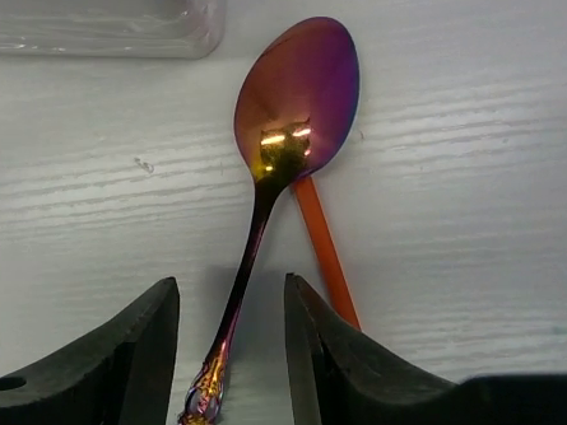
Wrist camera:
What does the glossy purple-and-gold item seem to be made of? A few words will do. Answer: Shiny, colour-tinted metal
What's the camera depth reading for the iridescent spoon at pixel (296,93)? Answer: It's roughly 15.2cm from the lens.
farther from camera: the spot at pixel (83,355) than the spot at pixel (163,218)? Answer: No.
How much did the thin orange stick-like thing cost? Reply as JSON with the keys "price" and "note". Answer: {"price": null, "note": "The photo doesn't show what it cost."}
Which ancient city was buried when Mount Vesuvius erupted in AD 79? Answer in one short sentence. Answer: The Roman city of Pompeii was buried by that eruption.
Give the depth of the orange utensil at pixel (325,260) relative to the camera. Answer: I'd say 16.0cm.
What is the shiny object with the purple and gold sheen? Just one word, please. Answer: Spoon
